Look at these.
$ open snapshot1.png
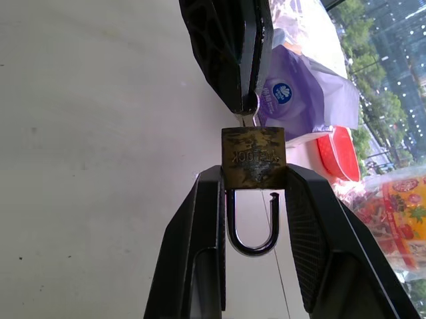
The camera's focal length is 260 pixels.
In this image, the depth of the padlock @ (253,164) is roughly 4 inches.
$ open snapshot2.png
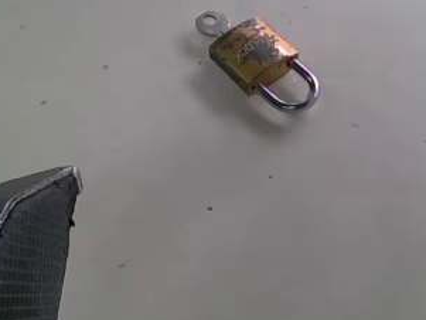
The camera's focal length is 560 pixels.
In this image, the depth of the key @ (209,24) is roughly 9 inches.
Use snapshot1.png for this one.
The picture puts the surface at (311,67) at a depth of 11 inches.
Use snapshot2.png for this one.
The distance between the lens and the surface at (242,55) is 8 inches.
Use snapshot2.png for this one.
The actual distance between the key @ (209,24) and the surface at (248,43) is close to 1 inch.
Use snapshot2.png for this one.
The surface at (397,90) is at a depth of 8 inches.
